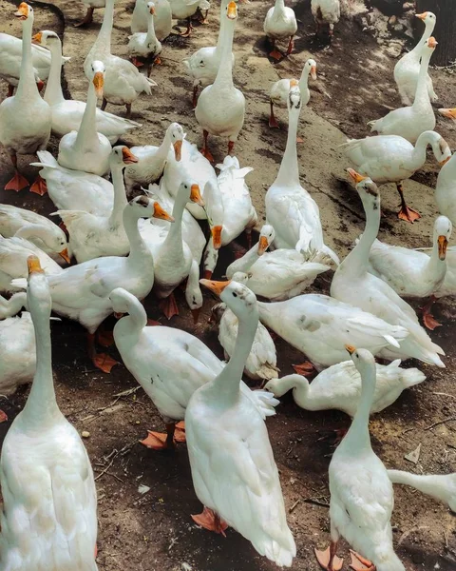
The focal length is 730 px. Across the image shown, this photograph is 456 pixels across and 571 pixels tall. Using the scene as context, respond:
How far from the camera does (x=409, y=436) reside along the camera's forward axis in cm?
533

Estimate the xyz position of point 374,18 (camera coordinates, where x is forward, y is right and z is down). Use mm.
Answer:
(12180, 2455, -4457)

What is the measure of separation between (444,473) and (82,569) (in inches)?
106

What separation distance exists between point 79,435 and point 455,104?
8.10 m

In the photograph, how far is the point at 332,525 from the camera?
13.9 ft

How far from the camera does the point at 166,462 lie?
4.86 meters

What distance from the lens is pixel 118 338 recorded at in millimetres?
4852

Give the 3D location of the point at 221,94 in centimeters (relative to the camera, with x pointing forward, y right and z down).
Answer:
(750, -6, -196)

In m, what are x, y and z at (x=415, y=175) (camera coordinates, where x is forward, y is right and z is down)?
(8.68, 2.24, -1.31)

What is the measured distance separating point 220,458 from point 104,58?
17.4 feet

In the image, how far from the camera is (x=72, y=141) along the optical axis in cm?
675

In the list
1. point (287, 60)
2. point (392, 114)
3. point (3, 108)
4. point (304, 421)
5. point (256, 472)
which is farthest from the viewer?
point (287, 60)

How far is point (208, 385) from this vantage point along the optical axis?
439cm

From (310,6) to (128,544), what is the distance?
10.1m

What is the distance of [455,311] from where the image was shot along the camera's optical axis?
672cm

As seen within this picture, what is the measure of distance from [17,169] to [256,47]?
4.92 m

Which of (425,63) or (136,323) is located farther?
(425,63)

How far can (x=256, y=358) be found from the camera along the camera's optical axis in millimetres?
5242

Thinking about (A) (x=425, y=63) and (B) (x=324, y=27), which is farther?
(B) (x=324, y=27)

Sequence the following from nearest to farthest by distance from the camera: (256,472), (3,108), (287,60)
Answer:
(256,472) → (3,108) → (287,60)

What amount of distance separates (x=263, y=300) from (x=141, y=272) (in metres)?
1.37

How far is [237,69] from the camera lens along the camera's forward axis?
987cm

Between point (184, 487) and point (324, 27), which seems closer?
point (184, 487)
